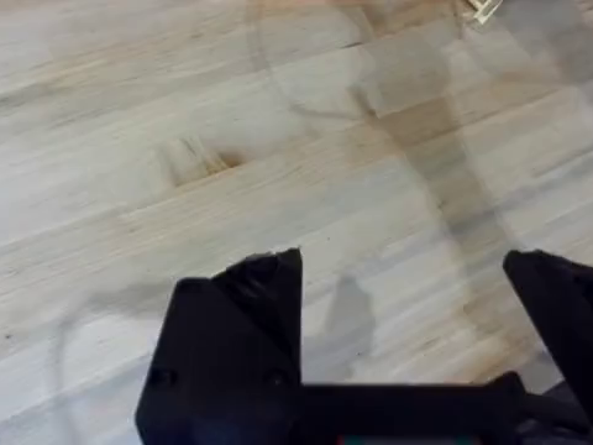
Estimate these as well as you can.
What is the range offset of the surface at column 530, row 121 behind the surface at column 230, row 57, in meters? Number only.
0.081
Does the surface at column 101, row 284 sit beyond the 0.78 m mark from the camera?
No
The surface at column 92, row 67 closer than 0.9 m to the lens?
Yes
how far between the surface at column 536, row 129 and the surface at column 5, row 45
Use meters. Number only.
0.595
